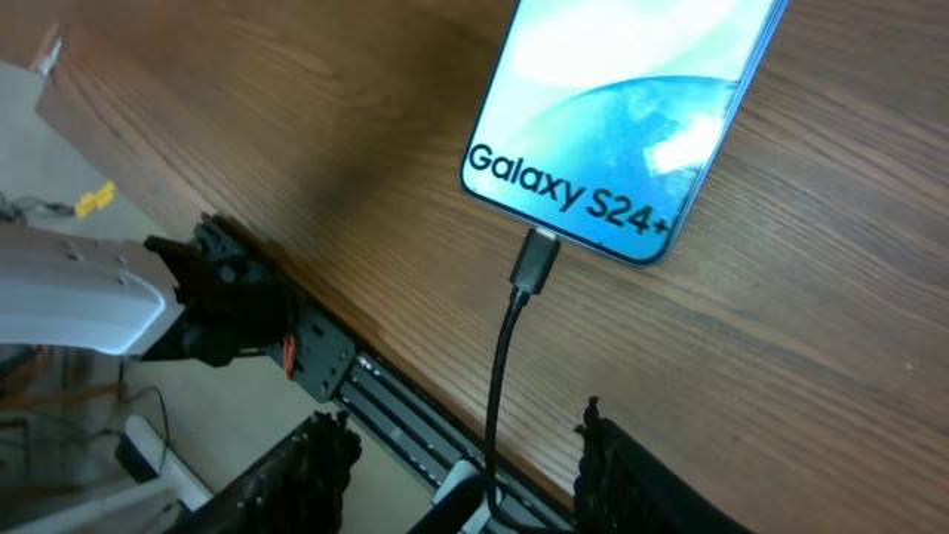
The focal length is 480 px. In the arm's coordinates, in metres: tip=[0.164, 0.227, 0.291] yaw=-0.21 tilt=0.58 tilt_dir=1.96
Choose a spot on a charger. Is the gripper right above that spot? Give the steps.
Charger: pixel (536, 267)
Where the gripper would land: (605, 326)
Error right in the picture ~ -0.003 m
Error up in the picture ~ 0.037 m
Picture right, in the arm's axes = (cos(yaw), sin(yaw)) = (cos(-0.21), sin(-0.21)) = (0.978, -0.208)
Picture up, in the arm's axes = (-sin(yaw), cos(yaw)) = (0.208, 0.978)
Move = error right * picture right + error up * picture up = -0.003 * (0.978, -0.208) + 0.037 * (0.208, 0.978) = (0.005, 0.037) m
New position = tip + move = (0.164, 0.227) + (0.005, 0.037) = (0.169, 0.264) m
Distance to move = sqrt(0.005**2 + 0.037**2) = 0.037 m
Lined up (within 0.02 m)? 0.037 >= 0.02, so no
